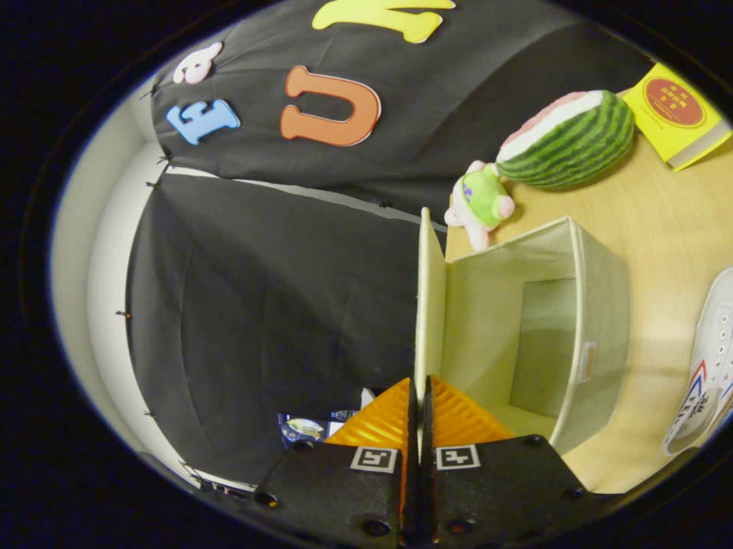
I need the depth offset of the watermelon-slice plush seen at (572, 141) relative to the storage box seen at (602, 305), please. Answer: 48 mm
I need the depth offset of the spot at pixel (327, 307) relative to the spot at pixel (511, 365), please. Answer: 687 mm
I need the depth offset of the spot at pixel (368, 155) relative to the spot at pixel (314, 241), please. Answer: -276 mm
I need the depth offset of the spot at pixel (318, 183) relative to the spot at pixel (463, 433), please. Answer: 853 mm
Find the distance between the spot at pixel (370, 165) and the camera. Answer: 759 mm
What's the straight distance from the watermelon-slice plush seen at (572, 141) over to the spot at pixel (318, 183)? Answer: 897 mm
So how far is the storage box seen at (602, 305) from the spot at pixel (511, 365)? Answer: 250 mm
